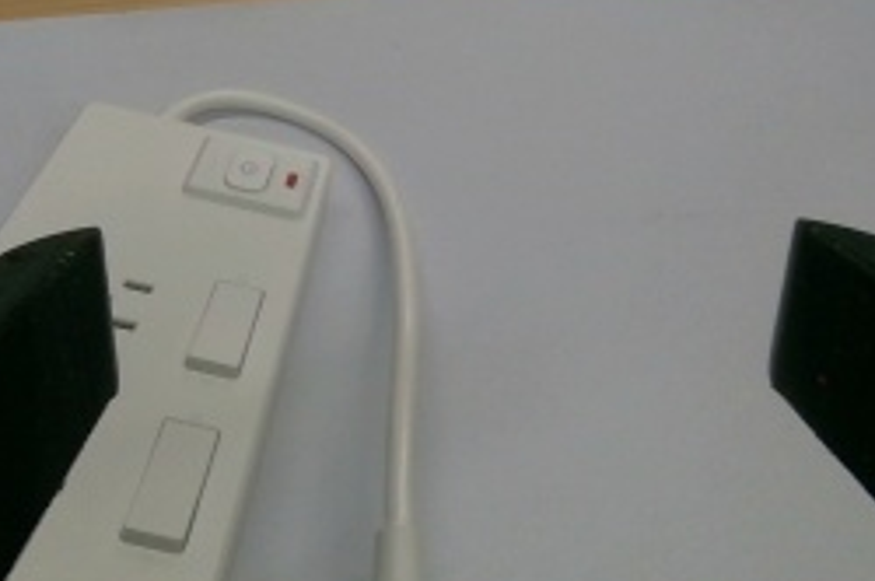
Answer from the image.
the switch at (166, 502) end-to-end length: 1 inch
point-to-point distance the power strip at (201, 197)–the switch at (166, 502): 4 inches
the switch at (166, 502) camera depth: 7 inches
